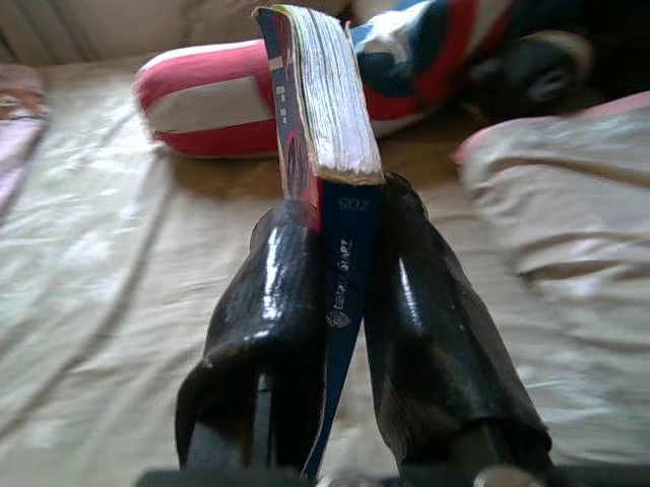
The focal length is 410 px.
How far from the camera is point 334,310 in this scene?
0.08 metres

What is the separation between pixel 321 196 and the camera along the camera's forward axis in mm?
69

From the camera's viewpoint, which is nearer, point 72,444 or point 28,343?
point 72,444

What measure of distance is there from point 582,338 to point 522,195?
0.20 metres

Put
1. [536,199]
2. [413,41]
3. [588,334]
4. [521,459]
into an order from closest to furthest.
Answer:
[521,459]
[588,334]
[536,199]
[413,41]

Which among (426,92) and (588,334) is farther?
(426,92)

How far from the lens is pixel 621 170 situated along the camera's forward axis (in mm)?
505

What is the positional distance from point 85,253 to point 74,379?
23.6 centimetres

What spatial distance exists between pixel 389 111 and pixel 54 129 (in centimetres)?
80.6

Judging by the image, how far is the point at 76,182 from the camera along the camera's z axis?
81.4 cm

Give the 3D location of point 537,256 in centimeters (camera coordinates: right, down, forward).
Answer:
(26.8, 2.2, 49.7)

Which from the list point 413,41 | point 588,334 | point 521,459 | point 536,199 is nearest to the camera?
point 521,459

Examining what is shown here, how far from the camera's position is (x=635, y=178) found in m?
0.49

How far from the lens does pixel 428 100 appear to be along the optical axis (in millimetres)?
750

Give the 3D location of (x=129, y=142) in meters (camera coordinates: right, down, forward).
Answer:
(-0.425, -0.213, 0.908)

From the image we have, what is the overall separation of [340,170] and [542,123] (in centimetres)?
67.8

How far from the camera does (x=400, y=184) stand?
8.0 cm

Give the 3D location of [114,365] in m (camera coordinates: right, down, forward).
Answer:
(-0.253, 0.157, 0.500)

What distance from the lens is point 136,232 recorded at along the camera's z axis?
68.4 cm

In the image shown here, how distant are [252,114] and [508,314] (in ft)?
1.70

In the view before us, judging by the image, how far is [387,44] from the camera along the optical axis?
70.2 centimetres

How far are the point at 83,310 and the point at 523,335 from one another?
1.890 feet
